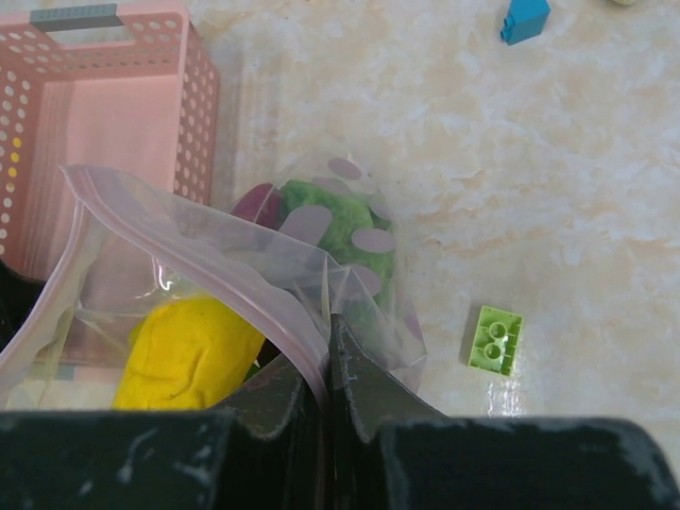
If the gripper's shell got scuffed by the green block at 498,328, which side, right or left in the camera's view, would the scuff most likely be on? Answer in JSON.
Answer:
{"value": "right"}
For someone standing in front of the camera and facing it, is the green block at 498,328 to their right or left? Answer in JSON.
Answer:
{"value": "left"}
